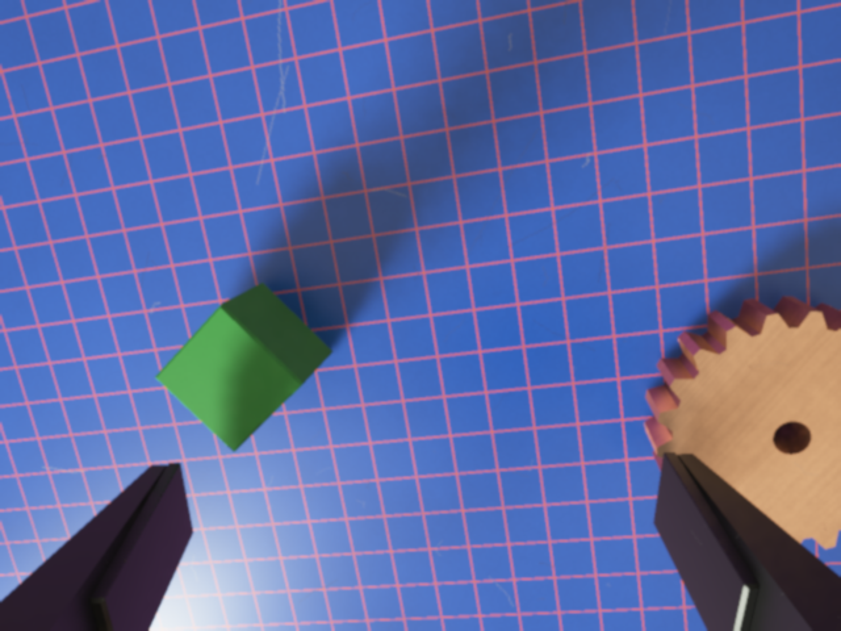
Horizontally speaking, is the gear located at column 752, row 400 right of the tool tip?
yep
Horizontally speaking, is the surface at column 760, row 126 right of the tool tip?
yep
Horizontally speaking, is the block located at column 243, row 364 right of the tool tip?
nope
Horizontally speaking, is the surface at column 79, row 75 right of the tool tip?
nope
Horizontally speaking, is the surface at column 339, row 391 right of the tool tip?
nope
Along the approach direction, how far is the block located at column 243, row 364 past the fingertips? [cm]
1.1 cm
